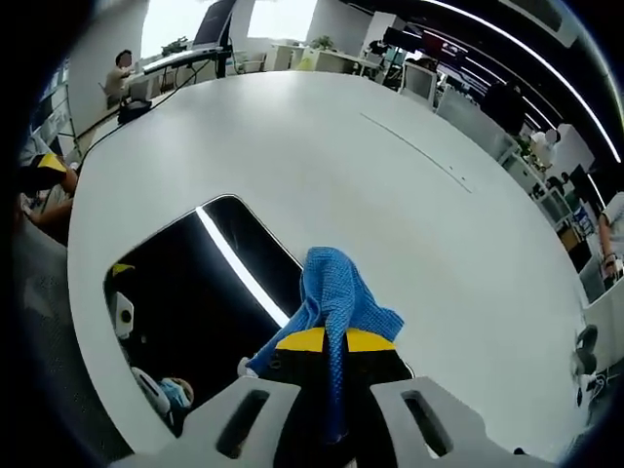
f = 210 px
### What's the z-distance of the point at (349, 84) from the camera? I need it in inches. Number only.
24.5

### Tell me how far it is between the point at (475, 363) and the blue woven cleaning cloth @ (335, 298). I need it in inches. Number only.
6.5

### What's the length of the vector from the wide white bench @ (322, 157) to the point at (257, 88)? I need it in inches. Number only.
14.2

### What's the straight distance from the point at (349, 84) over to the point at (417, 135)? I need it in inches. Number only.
16.4

